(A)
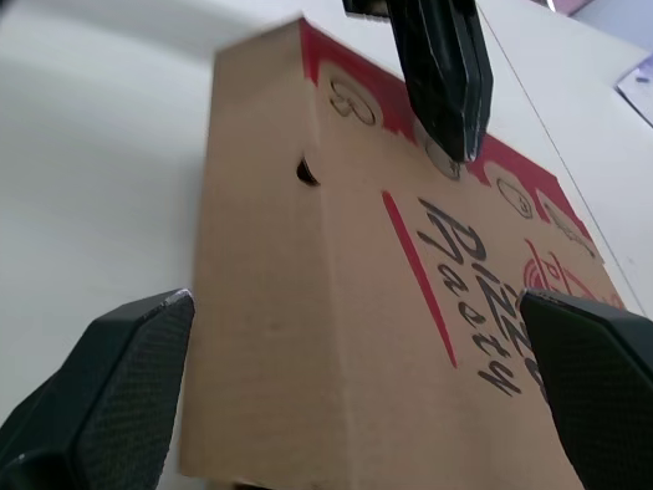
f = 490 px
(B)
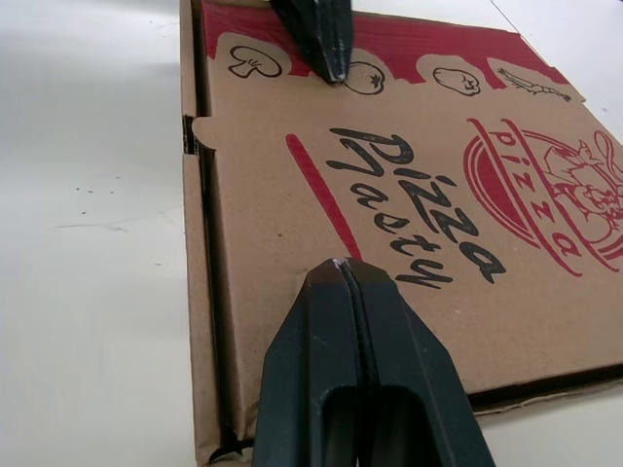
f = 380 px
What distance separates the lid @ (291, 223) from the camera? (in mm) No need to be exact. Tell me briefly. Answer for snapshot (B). 114 millimetres or so.
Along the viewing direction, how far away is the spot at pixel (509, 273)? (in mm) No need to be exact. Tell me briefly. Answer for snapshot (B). 120 millimetres or so.
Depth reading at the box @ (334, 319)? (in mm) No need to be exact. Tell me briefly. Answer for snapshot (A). 110 millimetres, roughly.
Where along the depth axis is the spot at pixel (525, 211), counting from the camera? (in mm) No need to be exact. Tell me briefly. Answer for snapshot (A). Somewhere near 226 millimetres.
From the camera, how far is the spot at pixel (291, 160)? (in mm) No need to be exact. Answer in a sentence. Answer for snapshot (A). It's 132 millimetres away.
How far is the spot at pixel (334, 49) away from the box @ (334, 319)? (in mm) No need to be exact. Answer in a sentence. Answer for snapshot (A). They're about 108 millimetres apart.
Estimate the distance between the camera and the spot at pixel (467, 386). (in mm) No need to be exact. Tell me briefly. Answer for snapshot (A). Estimated at 128 millimetres.
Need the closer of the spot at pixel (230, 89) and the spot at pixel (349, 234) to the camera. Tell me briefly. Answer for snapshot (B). Going with the spot at pixel (349, 234).
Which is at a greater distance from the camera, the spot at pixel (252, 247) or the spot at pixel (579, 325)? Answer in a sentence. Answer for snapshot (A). That's the spot at pixel (252, 247).
